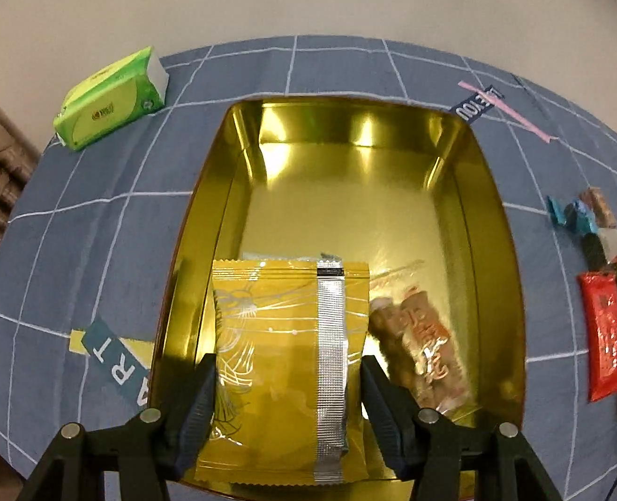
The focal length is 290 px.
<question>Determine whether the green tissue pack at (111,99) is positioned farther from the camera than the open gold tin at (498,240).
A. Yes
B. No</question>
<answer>A</answer>
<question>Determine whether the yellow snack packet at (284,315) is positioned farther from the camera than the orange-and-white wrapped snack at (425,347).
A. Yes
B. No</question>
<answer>B</answer>
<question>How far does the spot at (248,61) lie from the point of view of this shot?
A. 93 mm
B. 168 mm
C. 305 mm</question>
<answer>C</answer>
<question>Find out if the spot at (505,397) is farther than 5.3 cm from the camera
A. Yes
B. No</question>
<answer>A</answer>
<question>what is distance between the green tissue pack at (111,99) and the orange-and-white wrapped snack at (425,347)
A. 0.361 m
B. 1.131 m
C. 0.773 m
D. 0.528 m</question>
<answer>A</answer>
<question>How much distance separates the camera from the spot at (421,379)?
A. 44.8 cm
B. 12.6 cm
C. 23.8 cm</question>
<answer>B</answer>
